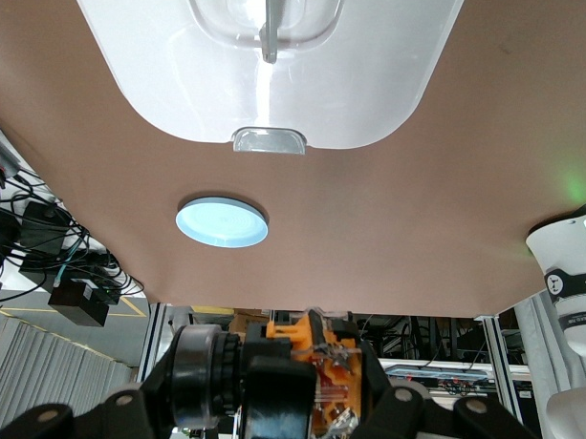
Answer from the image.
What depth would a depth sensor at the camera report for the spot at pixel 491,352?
133.7 centimeters
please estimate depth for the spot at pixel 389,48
24.5 centimeters
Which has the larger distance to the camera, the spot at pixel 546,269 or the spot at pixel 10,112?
The spot at pixel 546,269
